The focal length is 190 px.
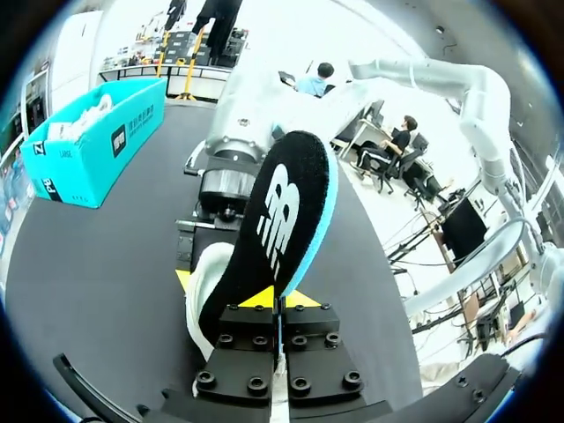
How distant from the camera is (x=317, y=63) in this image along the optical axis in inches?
83.30

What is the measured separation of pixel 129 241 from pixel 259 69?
1.139ft

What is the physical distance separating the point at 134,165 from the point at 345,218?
0.555m

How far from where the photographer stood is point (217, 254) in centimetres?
17.6

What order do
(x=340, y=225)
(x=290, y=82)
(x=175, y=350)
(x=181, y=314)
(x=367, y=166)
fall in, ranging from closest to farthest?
(x=175, y=350)
(x=181, y=314)
(x=340, y=225)
(x=290, y=82)
(x=367, y=166)

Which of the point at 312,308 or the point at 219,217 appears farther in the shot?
the point at 219,217

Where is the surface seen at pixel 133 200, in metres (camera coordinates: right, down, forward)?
(-0.286, -0.030, 0.279)

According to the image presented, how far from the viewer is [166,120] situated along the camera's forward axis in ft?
1.618

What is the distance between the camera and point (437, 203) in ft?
12.266

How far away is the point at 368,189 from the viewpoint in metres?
2.576

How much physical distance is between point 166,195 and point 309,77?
2.171 metres

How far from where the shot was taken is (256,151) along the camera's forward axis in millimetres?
239

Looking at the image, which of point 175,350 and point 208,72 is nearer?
point 175,350

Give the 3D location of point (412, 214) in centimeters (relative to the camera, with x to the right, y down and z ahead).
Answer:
(243.1, -2.5, 279.9)

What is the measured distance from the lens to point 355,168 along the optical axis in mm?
2736

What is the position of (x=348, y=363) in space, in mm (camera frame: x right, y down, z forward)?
(26, 57, 51)

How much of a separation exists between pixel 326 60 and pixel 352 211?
2960 mm

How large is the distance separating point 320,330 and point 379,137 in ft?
11.439

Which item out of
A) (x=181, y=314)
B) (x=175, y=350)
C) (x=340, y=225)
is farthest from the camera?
(x=340, y=225)

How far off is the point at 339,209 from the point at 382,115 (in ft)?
11.766

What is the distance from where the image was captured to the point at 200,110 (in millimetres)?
613

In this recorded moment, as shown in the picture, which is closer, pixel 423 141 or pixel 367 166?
pixel 367 166

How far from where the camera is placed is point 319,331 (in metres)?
0.072
